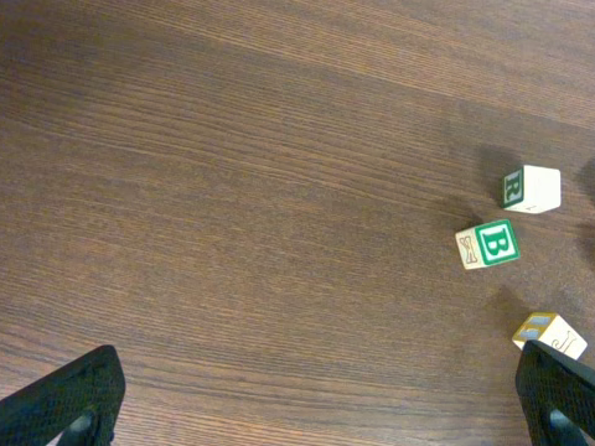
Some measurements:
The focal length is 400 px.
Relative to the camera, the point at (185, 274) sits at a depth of 0.30 metres.
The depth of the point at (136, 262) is 0.30 metres.
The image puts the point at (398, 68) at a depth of 0.34 metres.
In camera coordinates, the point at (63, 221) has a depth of 0.30 metres.
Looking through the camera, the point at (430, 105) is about 0.34 metres away.
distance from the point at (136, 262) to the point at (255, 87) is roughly 0.16 metres
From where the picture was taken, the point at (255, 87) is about 0.33 metres away.
